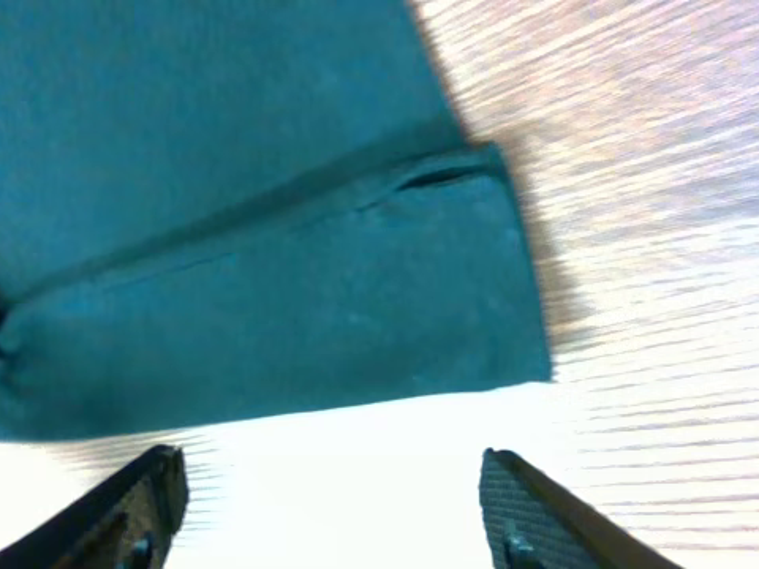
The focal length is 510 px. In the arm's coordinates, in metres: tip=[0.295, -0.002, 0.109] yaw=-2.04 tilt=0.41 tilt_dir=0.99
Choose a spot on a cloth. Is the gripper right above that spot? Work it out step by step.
Cloth: at (195, 180)
Going straight down, the gripper lands at: (457, 267)
Error right in the image ≈ -0.124 m
Error up in the image ≈ 0.023 m
Image right, in the arm's axes = (cos(yaw), sin(yaw)) = (cos(-2.04), sin(-2.04)) = (-0.452, -0.892)
Image up, in the arm's axes = (-sin(yaw), cos(yaw)) = (0.892, -0.452)
Move = error right × image right + error up × image up = -0.124 × (-0.452, -0.892) + 0.023 × (0.892, -0.452) = (0.077, 0.100) m
New position = tip + move = (0.295, -0.002) + (0.077, 0.100) = (0.372, 0.098) m
Length of the move = √(0.077² + 0.100²) = 0.126 m
Lined up (within 0.02 m)? 0.126 ≥ 0.02, so no
